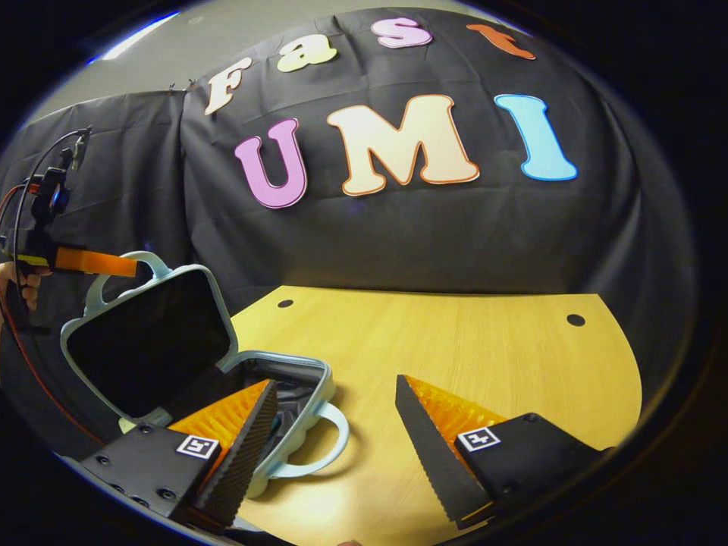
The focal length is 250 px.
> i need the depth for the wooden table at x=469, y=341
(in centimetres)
Around 48.1 centimetres.
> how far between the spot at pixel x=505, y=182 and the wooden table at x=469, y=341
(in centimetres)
Roughly 45.9 centimetres.
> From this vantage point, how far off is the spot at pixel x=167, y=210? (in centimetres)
The camera is 76.8 centimetres from the spot at pixel x=167, y=210.
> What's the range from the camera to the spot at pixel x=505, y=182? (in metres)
About 0.521 metres.
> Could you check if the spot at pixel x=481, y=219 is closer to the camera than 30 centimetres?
nope
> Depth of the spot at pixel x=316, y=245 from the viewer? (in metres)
Close to 0.774 metres.
